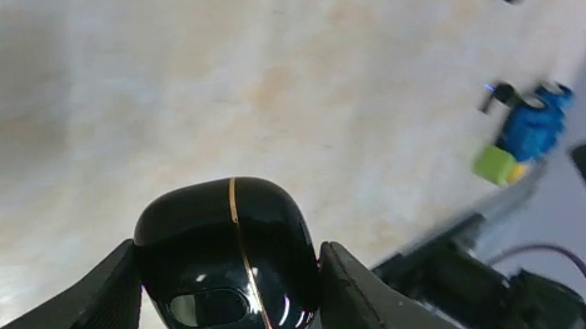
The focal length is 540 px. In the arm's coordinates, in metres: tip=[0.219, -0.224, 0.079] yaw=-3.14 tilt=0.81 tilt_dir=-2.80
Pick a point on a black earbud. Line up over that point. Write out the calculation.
Black earbud: at (224, 250)
Going straight down, the gripper lands at: (99, 161)
Error right in the image ~ -0.013 m, ignoring height (the point only appears right of the landing spot because of the viewpoint)
Error up in the image ~ 0.017 m, ignoring height (the point only appears below the landing spot because of the viewpoint)
Image right, in the arm's axes = (cos(yaw), sin(yaw)) = (cos(-3.14), sin(-3.14)) = (-1.000, -0.002)
Image up, in the arm's axes = (-sin(yaw), cos(yaw)) = (0.002, -1.000)
Move = error right * image right + error up * image up = -0.013 * (-1.000, -0.002) + 0.017 * (0.002, -1.000) = (0.013, -0.017) m
Target = tip + move = (0.219, -0.224) + (0.013, -0.017) = (0.232, -0.241) m
Distance to move = sqrt(0.013**2 + (-0.017)**2) = 0.021 m
Lined up already (within 0.02 m)? 0.021 >= 0.02, so no
